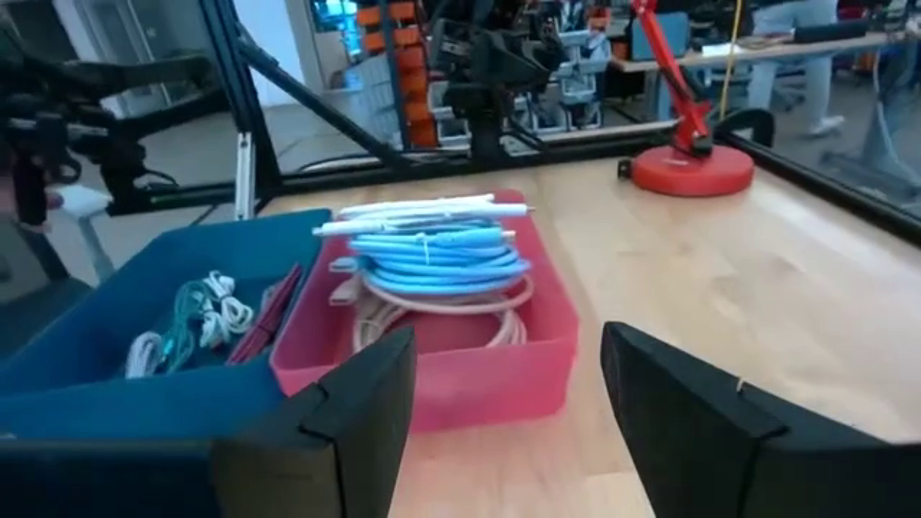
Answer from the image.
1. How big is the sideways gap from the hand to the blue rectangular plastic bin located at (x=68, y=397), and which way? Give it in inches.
Left 9.6 inches
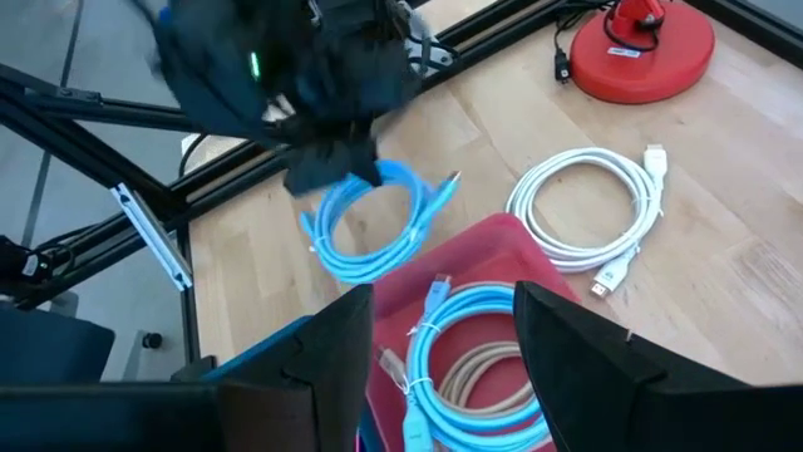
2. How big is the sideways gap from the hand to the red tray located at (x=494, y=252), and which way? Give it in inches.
Right 3.2 inches
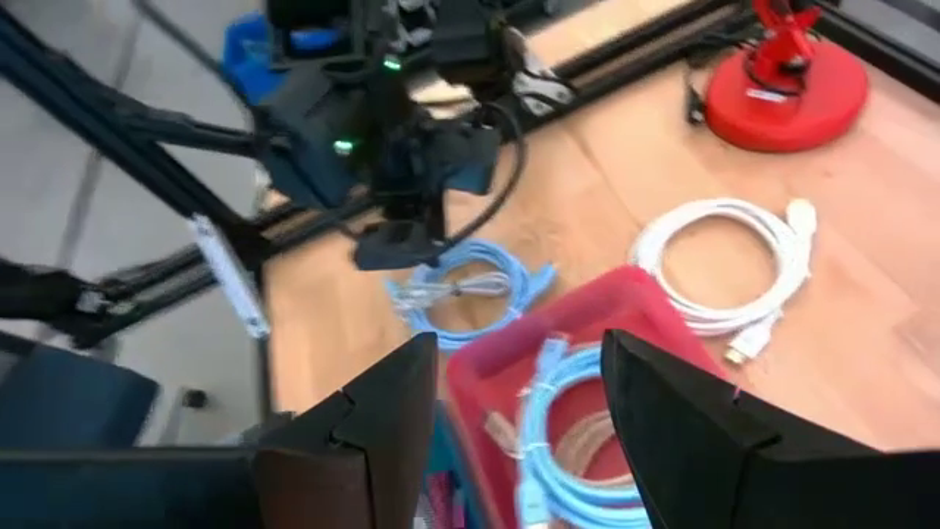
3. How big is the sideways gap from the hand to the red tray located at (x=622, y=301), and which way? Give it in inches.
Right 4.8 inches
